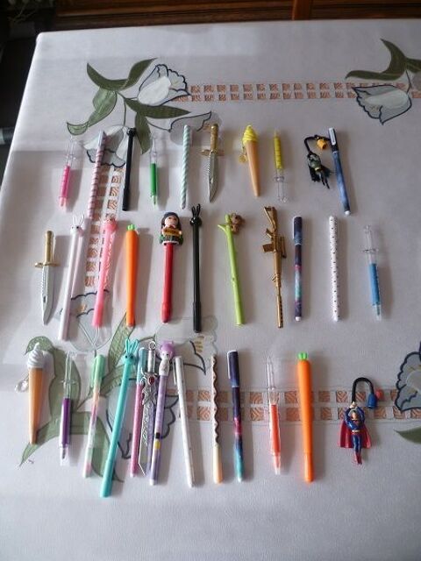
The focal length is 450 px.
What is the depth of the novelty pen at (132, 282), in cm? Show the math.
Opposite edges: (132, 224), (132, 328)
Actual size across the line of sight ≈ 13.6 cm
Apparent size = 328 − 224 = 104 px
Depth = focal length × actual size ÷ apparent size = 450 × 13.6 ÷ 104 = 58.8 cm
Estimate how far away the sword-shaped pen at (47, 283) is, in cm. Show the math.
Opposite edges: (45, 232), (45, 324)
Actual size across the line of sight ≈ 12.3 cm
Apparent size = 324 − 232 = 92 px
Depth = focal length × actual size ÷ apparent size = 450 × 12.3 ÷ 92 = 60.2 cm
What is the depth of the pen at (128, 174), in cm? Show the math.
Opposite edges: (131, 128), (125, 211)
Actual size across the line of sight ≈ 12.1 cm
Apparent size = √((131 − 125)² + (211 − 128)²) = 83 px
Depth = focal length × actual size ÷ apparent size = 450 × 12.1 ÷ 83 = 65.6 cm
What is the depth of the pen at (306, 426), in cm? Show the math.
Opposite edges: (302, 352), (310, 482)
Actual size across the line of sight ≈ 16.4 cm
Apparent size = √((310 − 302)² + (482 − 352)²) = 130 px
Depth = focal length × actual size ÷ apparent size = 450 × 16.4 ÷ 130 = 56.8 cm
